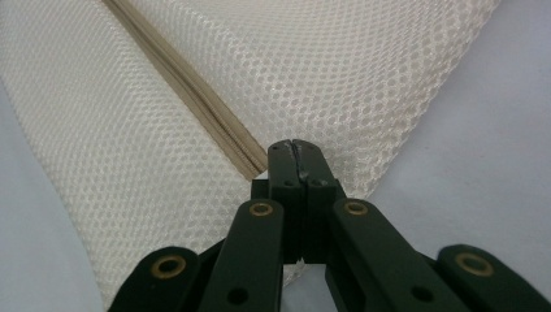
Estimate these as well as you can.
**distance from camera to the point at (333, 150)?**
In this image, the depth of the point at (333, 150) is roughly 3.8 inches.

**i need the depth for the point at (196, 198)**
The depth of the point at (196, 198) is 3.9 inches.

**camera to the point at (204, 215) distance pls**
The depth at the point at (204, 215) is 3.8 inches.

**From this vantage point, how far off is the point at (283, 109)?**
The z-distance from the camera to the point at (283, 109) is 4.1 inches.

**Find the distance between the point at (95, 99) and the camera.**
The point at (95, 99) is at a depth of 5.8 inches.

